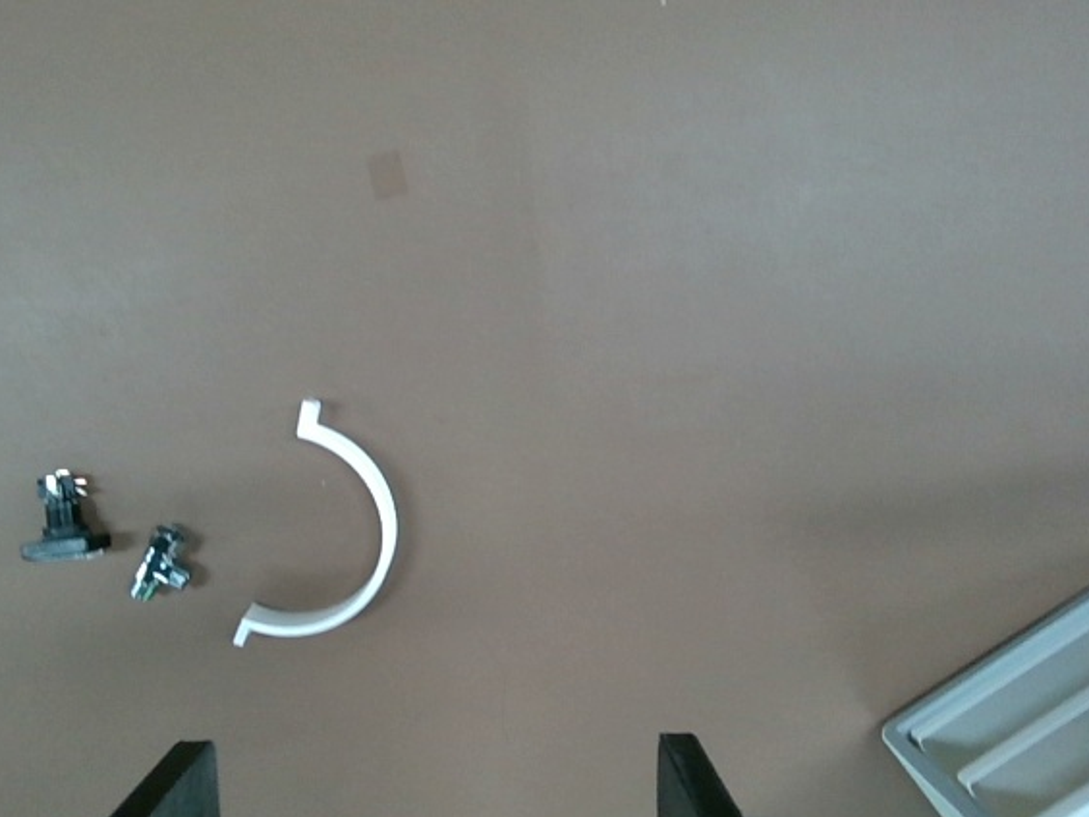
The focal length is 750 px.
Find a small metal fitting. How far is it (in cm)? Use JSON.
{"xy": [159, 570], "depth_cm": 56.0}
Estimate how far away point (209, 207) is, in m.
0.524
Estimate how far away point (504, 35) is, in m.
0.498
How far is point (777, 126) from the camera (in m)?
0.506
